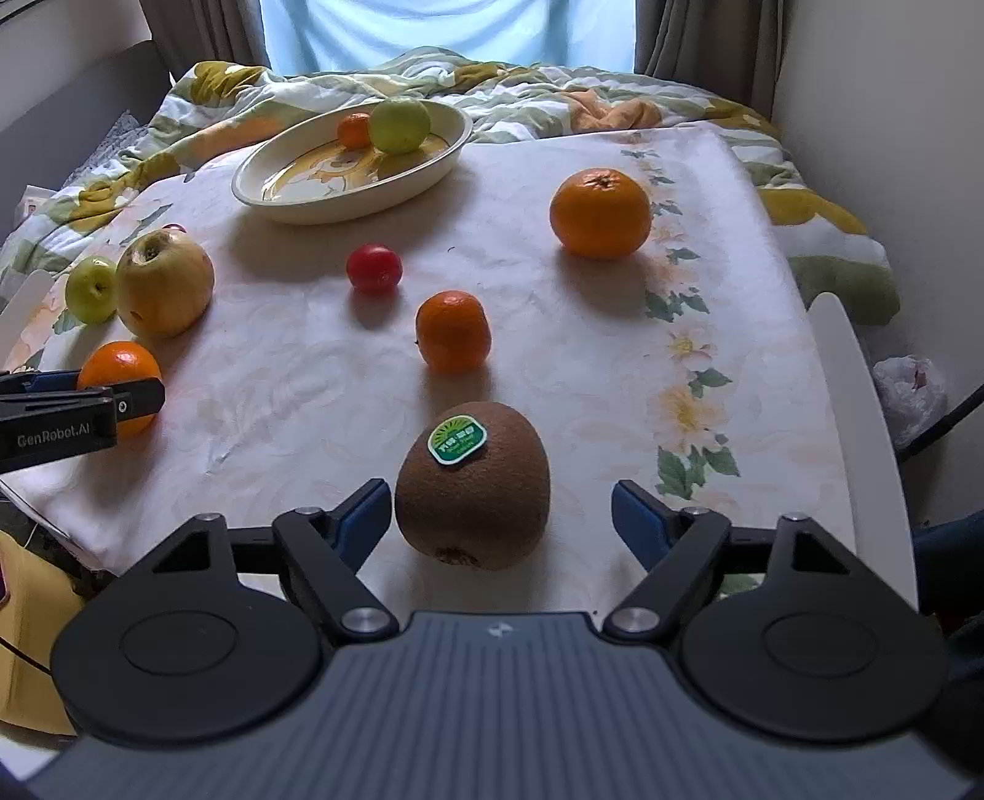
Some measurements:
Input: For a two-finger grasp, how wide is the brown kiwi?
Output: 4.1 cm
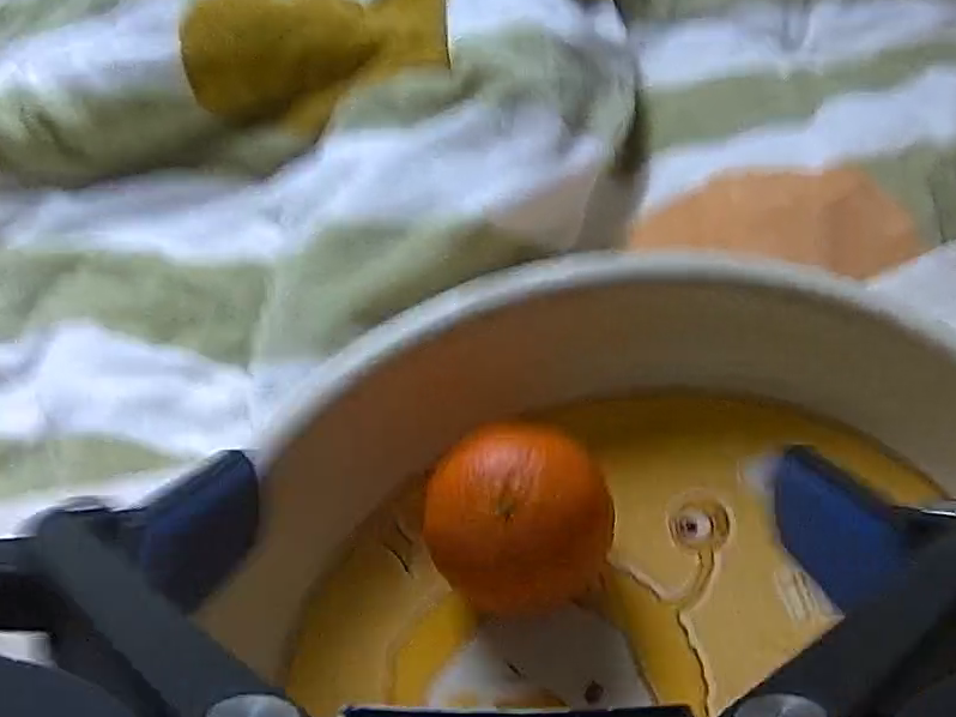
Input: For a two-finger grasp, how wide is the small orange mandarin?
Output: 3.5 cm
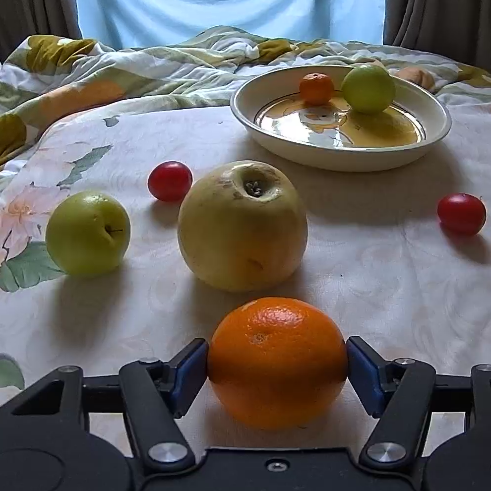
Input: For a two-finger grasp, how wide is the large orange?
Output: 4.9 cm
